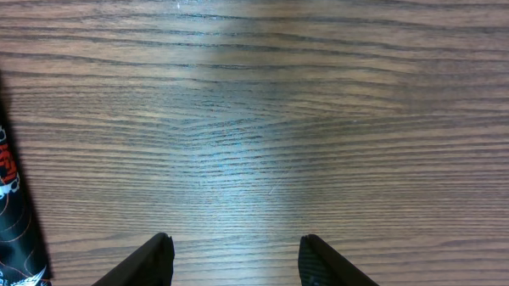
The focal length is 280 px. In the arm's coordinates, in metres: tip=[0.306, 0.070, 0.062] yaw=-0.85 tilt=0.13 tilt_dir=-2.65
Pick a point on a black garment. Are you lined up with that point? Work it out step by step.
Black garment: pixel (6, 255)
Spot straight below the gripper: (239, 143)
Error right in the picture ≈ -0.166 m
Error up in the picture ≈ -0.087 m
Picture right, in the arm's axes = (cos(yaw), sin(yaw)) = (cos(-0.85), sin(-0.85)) = (0.660, -0.751)
Picture up, in the arm's axes = (-sin(yaw), cos(yaw)) = (0.751, 0.660)
Move = error right × picture right + error up × picture up = -0.166 × (0.660, -0.751) + (-0.087) × (0.751, 0.660) = (-0.175, 0.067) m
Goal = tip + move = (0.306, 0.070) + (-0.175, 0.067) = (0.131, 0.137) m
Length of the move = √((-0.175)² + 0.067²) = 0.187 m
Lined up (within 0.02 m)? 0.187 ≥ 0.02, so no
